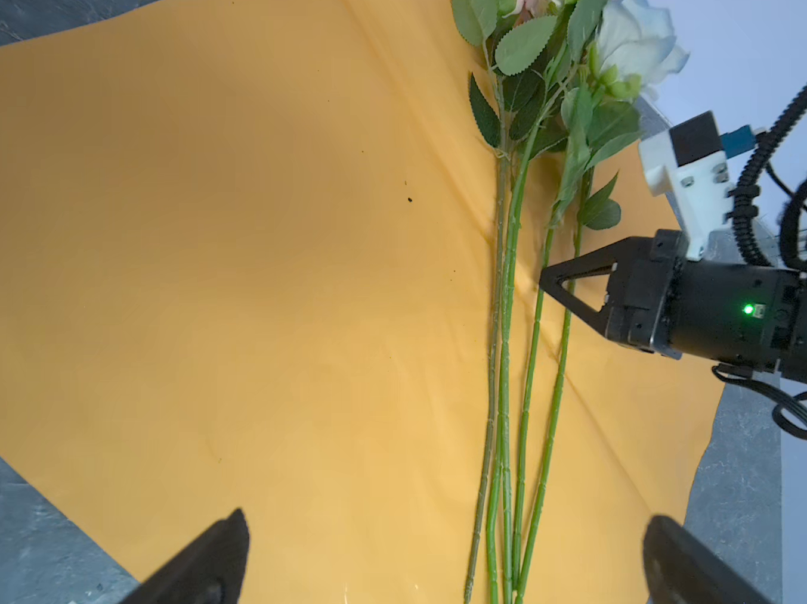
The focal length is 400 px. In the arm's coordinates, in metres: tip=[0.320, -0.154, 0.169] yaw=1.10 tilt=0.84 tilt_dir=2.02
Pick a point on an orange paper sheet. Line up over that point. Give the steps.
Orange paper sheet: at (174, 229)
Where the gripper would land: (270, 458)
Gap right in the picture ≈ -0.054 m
Gap up in the picture ≈ 0.111 m
Picture right, in the arm's axes = (cos(yaw), sin(yaw)) = (cos(1.10), sin(1.10)) = (0.454, 0.891)
Picture up, in the arm's axes = (-sin(yaw), cos(yaw)) = (-0.891, 0.454)
Move = gap right * picture right + gap up * picture up = -0.054 * (0.454, 0.891) + 0.111 * (-0.891, 0.454) = (-0.123, 0.002) m
New position = tip + move = (0.320, -0.154) + (-0.123, 0.002) = (0.197, -0.152) m
Distance to move = sqrt((-0.123)^2 + 0.002^2) = 0.123 m
Lined up to begin with (within 0.02 m)? 0.123 >= 0.02, so no
